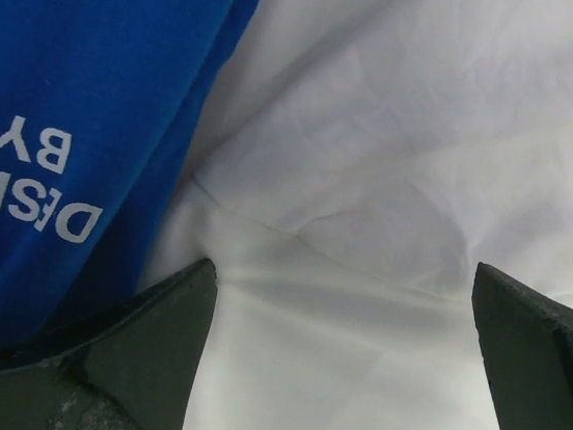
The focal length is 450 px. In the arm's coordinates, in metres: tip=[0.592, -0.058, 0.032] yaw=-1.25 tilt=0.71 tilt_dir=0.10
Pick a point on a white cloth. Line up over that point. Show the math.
White cloth: at (511, 117)
Spot straight below the gripper: (336, 263)
Gap right in the picture ≈ 0.060 m
Gap up in the picture ≈ 0.052 m
Picture right, in the arm's axes = (cos(yaw), sin(yaw)) = (cos(-1.25), sin(-1.25)) = (0.315, -0.949)
Picture up, in the arm's axes = (-sin(yaw), cos(yaw)) = (0.949, 0.315)
Move = gap right × picture right + gap up × picture up = 0.060 × (0.315, -0.949) + 0.052 × (0.949, 0.315) = (0.068, -0.041) m
Goal = tip + move = (0.592, -0.058) + (0.068, -0.041) = (0.660, -0.099) m
Length of the move = √(0.068² + (-0.041)²) = 0.079 m
Lined up already (within 0.02 m)? 0.079 ≥ 0.02, so no
